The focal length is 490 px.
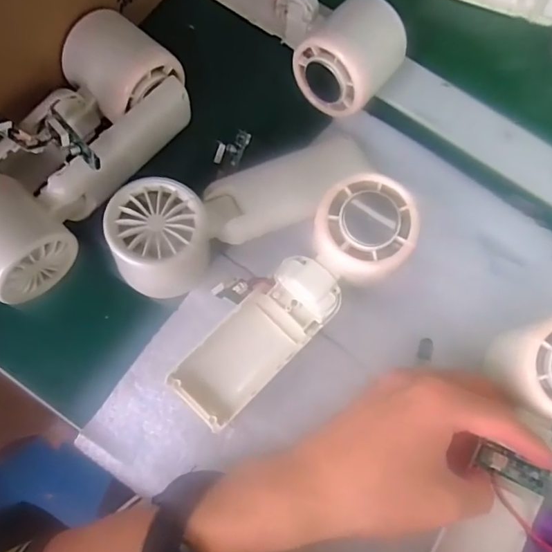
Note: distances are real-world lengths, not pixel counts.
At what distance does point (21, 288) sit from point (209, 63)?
24.0 cm

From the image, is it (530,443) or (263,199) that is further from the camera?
(263,199)

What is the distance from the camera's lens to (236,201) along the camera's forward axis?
0.994 feet

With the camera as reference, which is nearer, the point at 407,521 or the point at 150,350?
the point at 407,521

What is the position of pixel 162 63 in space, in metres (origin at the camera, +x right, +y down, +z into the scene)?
(-0.070, -0.131, 0.315)

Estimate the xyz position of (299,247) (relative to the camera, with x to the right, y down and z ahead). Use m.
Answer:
(0.015, -0.017, 0.312)

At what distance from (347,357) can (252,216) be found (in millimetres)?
103

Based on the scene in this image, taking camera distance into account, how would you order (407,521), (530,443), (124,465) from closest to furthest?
1. (407,521)
2. (530,443)
3. (124,465)

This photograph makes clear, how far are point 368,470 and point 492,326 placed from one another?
0.142 metres

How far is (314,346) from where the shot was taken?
296mm

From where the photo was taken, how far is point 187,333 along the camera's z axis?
0.297 metres

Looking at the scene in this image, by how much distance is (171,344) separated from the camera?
295 millimetres

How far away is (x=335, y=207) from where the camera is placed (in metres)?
0.269

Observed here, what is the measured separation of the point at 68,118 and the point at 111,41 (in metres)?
0.052

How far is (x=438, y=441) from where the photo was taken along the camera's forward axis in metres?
0.226

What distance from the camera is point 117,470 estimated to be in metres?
0.281

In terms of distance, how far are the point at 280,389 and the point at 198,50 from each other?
28.0cm

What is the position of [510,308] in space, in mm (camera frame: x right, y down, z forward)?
(150, 21, 313)

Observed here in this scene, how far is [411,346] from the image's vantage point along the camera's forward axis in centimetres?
30.5

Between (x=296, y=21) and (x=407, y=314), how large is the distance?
20.4 cm

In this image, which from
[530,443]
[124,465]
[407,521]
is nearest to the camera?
[407,521]

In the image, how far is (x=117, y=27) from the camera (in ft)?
1.007
